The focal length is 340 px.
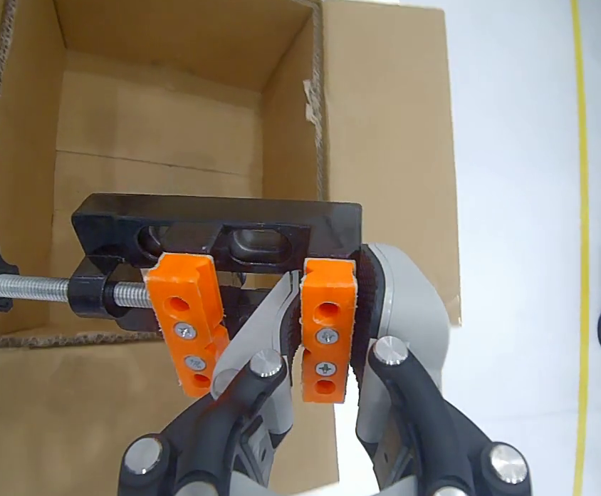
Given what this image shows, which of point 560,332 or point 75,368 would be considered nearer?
point 75,368

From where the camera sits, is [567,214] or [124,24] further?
[567,214]

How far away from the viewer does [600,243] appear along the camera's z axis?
1.89m

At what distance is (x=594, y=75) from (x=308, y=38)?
2654mm

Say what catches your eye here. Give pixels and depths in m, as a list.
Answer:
- box (161,19): 0.328 m

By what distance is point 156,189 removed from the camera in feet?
1.32

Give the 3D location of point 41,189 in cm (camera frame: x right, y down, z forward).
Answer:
(-23.4, -5.0, 32.5)

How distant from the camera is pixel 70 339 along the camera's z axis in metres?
0.22

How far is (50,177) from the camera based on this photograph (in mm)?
353

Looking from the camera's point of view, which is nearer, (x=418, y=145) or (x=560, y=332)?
(x=418, y=145)

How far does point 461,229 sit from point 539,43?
128.1 cm

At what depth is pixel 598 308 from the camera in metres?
1.82

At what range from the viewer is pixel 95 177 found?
1.242 ft

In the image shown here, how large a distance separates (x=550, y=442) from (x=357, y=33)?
6.618ft

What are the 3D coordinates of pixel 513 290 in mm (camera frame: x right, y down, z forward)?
(988, 222, 1549)

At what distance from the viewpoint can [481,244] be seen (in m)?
1.50

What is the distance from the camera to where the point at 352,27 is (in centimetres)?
32.5

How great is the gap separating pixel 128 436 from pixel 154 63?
37.4 cm
